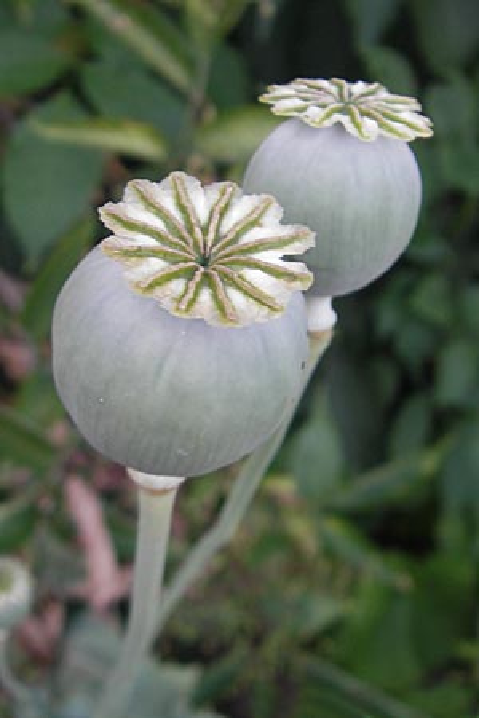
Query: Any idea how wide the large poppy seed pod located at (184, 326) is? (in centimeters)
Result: approximately 3.9 centimeters
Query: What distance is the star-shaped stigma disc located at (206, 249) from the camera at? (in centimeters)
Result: approximately 24.9 centimeters
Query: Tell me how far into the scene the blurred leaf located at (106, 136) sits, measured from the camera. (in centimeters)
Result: approximately 45.5 centimeters
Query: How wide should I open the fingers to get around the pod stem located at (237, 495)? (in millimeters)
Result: approximately 5 millimeters
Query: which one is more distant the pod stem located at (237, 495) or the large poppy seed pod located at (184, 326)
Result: the pod stem
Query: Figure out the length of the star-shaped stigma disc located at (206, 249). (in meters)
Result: approximately 0.034 meters
